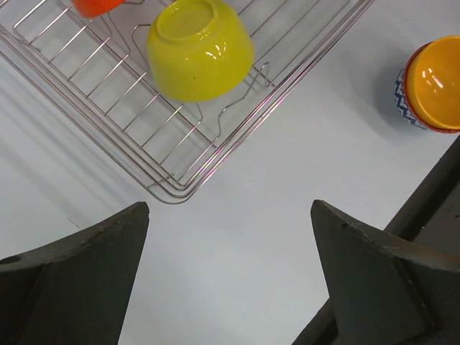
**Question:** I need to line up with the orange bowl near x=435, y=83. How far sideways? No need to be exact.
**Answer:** right 10 inches

